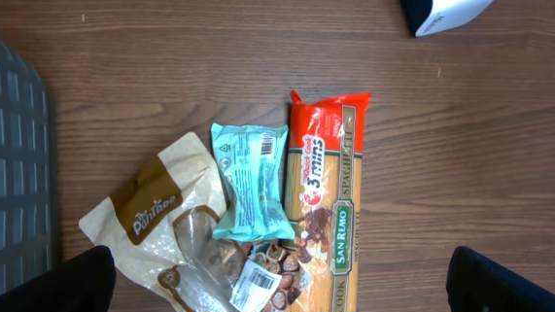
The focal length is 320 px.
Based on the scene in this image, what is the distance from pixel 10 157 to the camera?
0.764 feet

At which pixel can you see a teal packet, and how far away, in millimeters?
(247, 180), 330 millimeters

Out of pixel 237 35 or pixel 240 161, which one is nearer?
pixel 240 161

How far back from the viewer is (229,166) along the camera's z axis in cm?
33.1

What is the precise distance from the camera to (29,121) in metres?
0.266

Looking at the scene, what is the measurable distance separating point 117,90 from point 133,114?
31mm

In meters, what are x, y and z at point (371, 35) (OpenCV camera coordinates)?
(0.119, -0.152, 0.396)

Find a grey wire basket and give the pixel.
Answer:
(4, 161)

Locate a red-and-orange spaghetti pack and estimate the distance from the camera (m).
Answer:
[329, 210], 0.336 m

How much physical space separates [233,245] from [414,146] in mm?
250

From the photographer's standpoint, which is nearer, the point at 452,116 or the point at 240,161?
the point at 240,161

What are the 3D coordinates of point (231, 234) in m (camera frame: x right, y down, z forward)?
(-0.046, 0.079, 0.319)

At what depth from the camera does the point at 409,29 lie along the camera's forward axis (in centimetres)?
40.4

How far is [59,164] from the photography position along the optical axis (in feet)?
1.083

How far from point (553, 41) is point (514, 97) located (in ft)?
0.352

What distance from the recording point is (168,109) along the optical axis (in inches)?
13.84

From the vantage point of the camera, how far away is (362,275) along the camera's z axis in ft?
1.228

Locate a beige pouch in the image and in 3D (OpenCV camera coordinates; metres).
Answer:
(149, 215), at (-0.127, 0.059, 0.312)

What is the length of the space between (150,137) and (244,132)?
0.104m

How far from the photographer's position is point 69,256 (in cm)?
32.6

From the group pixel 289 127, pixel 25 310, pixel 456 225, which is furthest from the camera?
pixel 456 225
